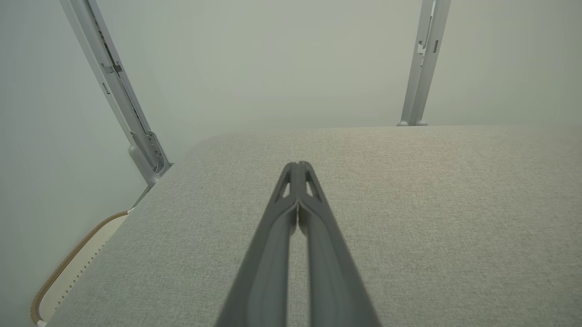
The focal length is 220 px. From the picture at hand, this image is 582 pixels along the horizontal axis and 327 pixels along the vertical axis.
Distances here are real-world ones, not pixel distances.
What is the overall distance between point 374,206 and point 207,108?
0.733 meters

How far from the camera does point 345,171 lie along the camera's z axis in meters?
0.361

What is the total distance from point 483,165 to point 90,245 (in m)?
0.884

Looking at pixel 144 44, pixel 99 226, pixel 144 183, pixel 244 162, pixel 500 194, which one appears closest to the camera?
pixel 500 194

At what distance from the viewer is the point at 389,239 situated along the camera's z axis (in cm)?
25.5

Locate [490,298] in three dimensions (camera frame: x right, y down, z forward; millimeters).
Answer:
(186, 137, 199)

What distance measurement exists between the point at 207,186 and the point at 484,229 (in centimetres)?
38.9

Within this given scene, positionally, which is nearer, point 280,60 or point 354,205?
point 354,205

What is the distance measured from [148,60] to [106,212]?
20.25 inches

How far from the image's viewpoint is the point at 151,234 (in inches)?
11.82

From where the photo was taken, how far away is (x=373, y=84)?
2.418 ft

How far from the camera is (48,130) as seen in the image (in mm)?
494

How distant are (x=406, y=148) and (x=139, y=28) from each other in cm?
85.3

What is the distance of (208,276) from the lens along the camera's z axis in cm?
24.2

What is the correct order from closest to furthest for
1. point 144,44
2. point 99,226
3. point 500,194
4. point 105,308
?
point 105,308 → point 500,194 → point 99,226 → point 144,44

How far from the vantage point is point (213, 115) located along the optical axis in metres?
0.848

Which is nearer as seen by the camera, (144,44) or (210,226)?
(210,226)

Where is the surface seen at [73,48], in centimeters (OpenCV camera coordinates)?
(-60.3, -29.1, 57.3)

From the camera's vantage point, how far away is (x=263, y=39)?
68.8cm

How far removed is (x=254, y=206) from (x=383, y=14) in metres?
0.647

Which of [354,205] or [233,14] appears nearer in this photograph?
[354,205]

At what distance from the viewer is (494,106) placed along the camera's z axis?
73.6cm

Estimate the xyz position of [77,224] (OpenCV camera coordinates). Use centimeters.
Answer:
(-55.5, 18.2, 54.0)
